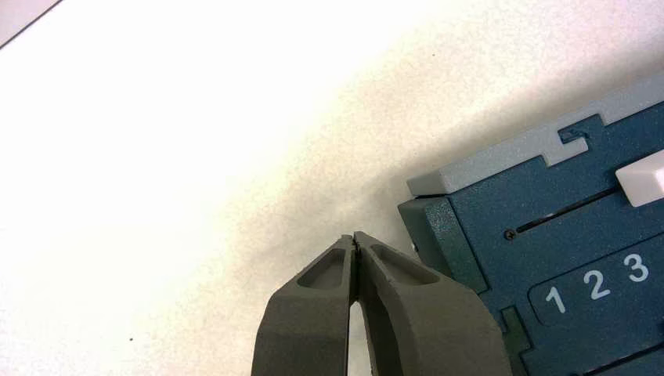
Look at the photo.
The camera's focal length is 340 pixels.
Can you tell how far the point at (330, 320) is from the camera?
Answer:
around 7.4 cm
The point at (449, 111) — depth?
Answer:
around 21.6 cm
Of the point at (442, 204) and the point at (543, 36), is the latter farther from the camera? Reply YES or NO.
Answer:
YES
The point at (429, 334) is it farther from camera than the point at (535, 241)? Reply YES or NO.
Answer:
NO
Measure the straight-line distance from the point at (543, 36) to the point at (535, 241).
Answer:
around 16.0 cm
